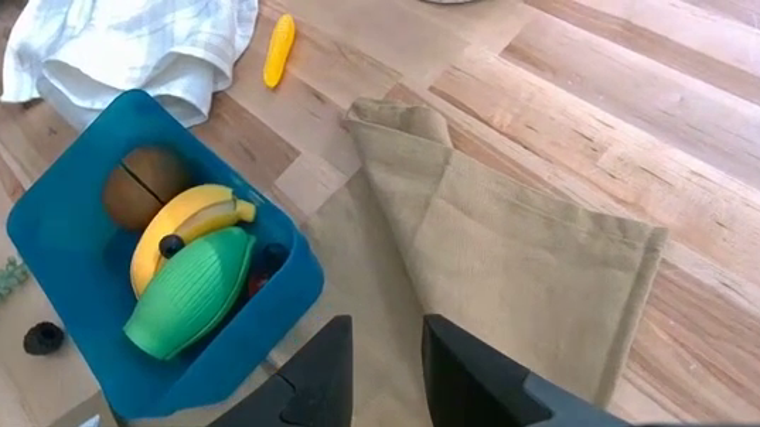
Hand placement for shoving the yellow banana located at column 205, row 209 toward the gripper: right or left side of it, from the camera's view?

left

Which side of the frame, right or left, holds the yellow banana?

left

